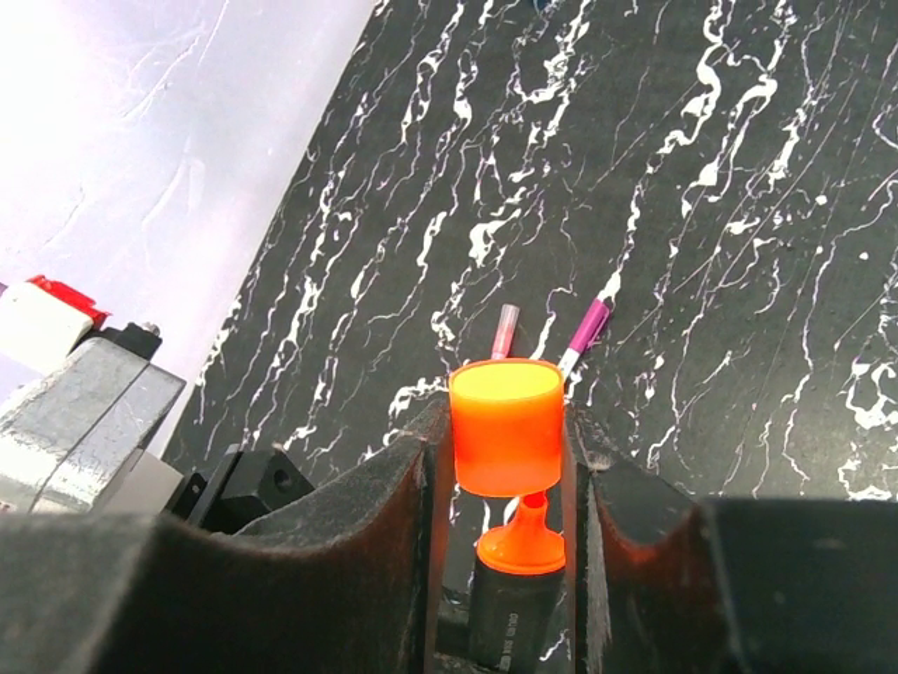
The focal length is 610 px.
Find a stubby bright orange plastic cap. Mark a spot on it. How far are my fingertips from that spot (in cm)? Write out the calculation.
Where the fingertips would meet: at (507, 415), depth ≈ 14.9 cm
Stubby bright orange plastic cap: at (503, 392), depth ≈ 13.5 cm
Ahead = object depth − fingertip depth = 13.5 − 14.9 = -1.4 cm
Right of the fingertips ≈ 0.0 cm
Down from the fingertips ≈ -0.7 cm
Total distance = √(ahead² + right² + down²) = √((-1.4)² + 0.0² + (-0.7)²) = 1.6 cm
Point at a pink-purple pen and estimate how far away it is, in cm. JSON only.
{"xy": [598, 309], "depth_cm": 44.1}
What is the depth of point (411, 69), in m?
0.601
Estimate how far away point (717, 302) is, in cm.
41.6
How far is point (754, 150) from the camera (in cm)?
43.4
